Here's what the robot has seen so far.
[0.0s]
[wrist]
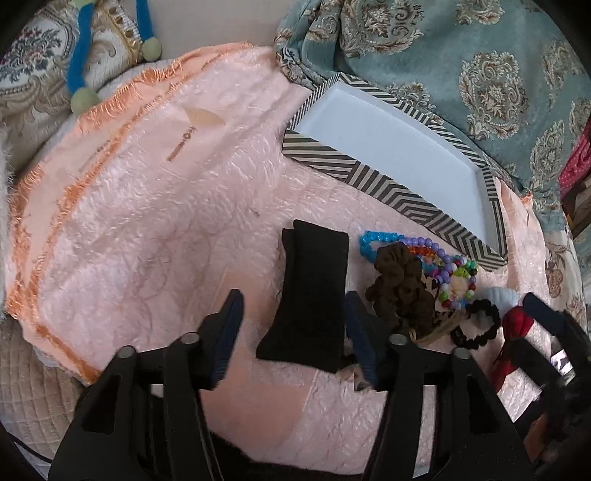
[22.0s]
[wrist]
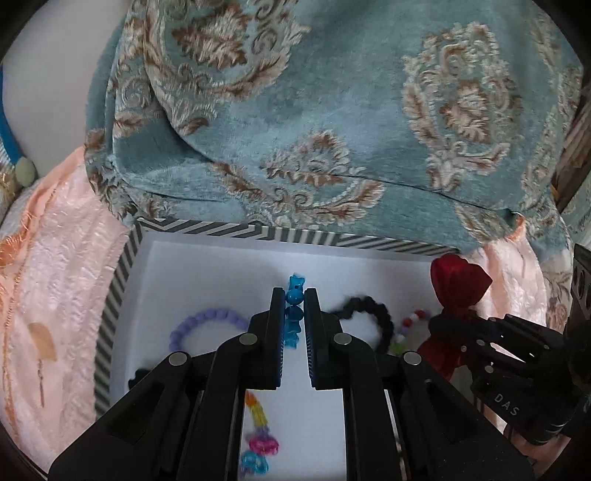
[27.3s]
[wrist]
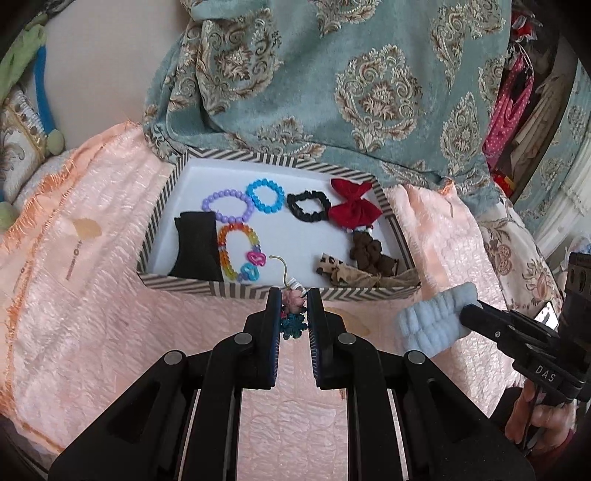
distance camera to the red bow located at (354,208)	13.2 in
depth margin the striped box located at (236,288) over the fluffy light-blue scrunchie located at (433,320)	2.4 in
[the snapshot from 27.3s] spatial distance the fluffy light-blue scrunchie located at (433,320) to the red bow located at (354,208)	8.6 in
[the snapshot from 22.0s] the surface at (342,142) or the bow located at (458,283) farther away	The surface at (342,142)
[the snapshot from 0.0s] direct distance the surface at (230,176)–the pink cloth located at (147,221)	3.0 in
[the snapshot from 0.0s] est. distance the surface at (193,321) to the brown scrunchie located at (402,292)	6.2 in
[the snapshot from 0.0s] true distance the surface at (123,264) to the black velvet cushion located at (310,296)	5.3 in
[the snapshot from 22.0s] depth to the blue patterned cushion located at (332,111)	8.2 in
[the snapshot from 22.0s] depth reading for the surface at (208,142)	8.8 in
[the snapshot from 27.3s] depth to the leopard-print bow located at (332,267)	10.5 in
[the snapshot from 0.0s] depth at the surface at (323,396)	5.6 in
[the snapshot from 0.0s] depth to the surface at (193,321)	5.8 in
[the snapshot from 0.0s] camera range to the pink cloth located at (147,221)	5.7 in
